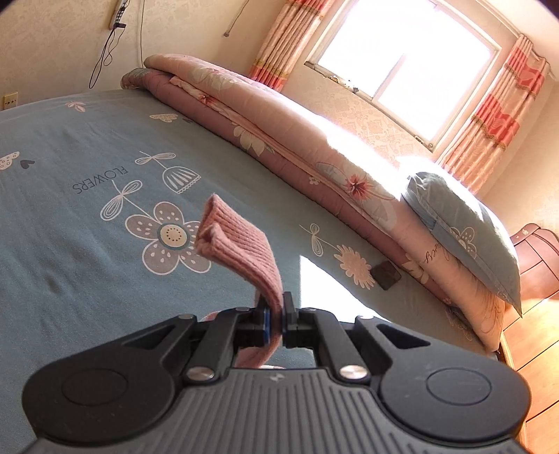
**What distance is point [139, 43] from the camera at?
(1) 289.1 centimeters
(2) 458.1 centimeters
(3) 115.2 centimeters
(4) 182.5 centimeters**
3

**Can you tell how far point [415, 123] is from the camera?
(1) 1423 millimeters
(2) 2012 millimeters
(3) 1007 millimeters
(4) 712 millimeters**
2

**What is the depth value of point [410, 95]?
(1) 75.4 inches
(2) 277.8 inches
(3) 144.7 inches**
1

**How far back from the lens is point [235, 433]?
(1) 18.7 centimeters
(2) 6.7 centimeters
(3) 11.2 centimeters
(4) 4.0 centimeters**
4

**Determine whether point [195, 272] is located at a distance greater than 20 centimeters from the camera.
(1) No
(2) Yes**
2

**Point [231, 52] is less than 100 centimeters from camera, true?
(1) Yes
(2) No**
2

